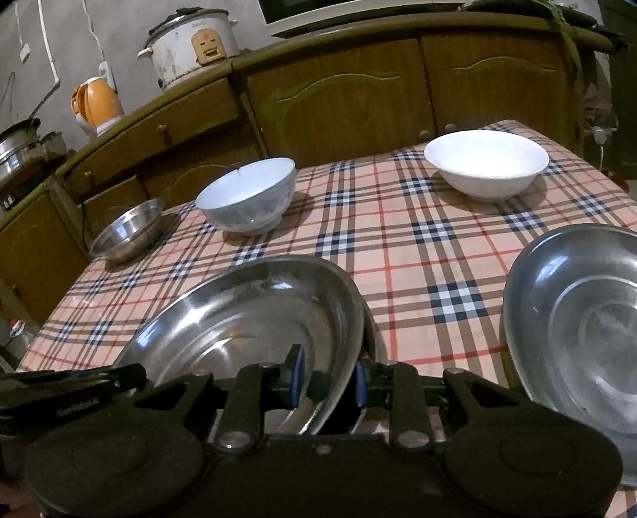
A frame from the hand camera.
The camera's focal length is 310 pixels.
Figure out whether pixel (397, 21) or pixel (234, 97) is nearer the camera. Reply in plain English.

Looks like pixel (397, 21).

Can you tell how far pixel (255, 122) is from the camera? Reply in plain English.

Somewhere near 63.7 centimetres.

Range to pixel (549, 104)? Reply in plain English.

Somewhere near 47.4 centimetres.

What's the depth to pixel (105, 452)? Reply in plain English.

4.1 centimetres from the camera.

